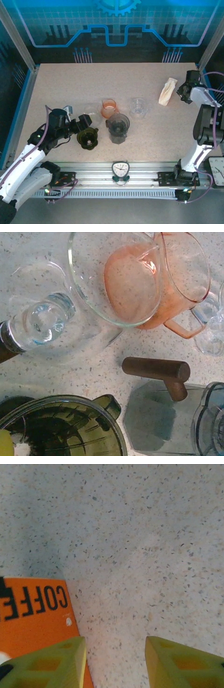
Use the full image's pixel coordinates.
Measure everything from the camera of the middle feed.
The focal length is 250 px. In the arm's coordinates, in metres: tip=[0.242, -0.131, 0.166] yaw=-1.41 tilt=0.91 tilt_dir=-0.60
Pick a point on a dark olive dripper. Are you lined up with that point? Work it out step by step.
Dark olive dripper: at (64, 449)
Going straight down, the gripper lands at: (39, 419)
Error right in the image ~ 0.032 m
Error up in the image ~ -0.029 m
Image right, in the arm's axes = (cos(yaw), sin(yaw)) = (cos(-1.41), sin(-1.41)) = (0.160, -0.987)
Image up, in the arm's axes = (-sin(yaw), cos(yaw)) = (0.987, 0.160)
Move = error right * image right + error up * image up = 0.032 * (0.160, -0.987) + (-0.029) * (0.987, 0.160) = (-0.024, -0.036) m
Goal = tip + move = (0.242, -0.131) + (-0.024, -0.036) = (0.218, -0.167) m
Distance to move = sqrt((-0.024)**2 + (-0.036)**2) = 0.043 m
Lined up (within 0.02 m)? 0.043 >= 0.02, so no
